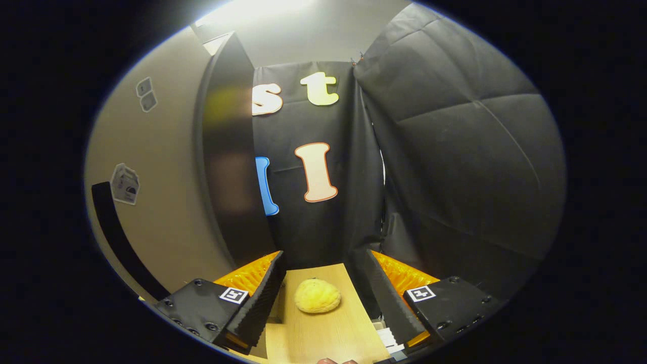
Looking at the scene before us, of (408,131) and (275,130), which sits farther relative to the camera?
(275,130)

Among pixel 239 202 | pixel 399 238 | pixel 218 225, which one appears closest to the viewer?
pixel 218 225

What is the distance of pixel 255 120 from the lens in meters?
0.683

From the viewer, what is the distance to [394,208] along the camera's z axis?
27.63 inches

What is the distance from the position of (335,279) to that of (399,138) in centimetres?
74.6

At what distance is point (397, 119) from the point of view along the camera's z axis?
1.660ft

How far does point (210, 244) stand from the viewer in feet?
0.737

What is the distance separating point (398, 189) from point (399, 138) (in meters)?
0.242

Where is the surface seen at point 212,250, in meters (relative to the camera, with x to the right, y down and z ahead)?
(-0.209, 0.136, 0.227)

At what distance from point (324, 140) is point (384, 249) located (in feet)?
2.370

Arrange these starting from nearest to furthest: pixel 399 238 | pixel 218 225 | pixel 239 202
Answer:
1. pixel 218 225
2. pixel 239 202
3. pixel 399 238

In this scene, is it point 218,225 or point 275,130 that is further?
point 275,130

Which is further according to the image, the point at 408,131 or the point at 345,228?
the point at 345,228

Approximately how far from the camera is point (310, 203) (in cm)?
77.8

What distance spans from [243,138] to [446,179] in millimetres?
597

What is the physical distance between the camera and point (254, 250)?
0.381 metres

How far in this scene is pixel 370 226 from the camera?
2.639 ft

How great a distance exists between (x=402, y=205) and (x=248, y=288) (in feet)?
2.218

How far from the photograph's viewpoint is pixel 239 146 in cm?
38.9

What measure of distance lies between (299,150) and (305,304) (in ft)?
2.397

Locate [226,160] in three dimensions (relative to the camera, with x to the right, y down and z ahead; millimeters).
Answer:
(-217, -65, 309)

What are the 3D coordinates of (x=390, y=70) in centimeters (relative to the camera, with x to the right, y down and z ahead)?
(24.5, -48.6, 42.0)

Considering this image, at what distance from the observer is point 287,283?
0.638 meters
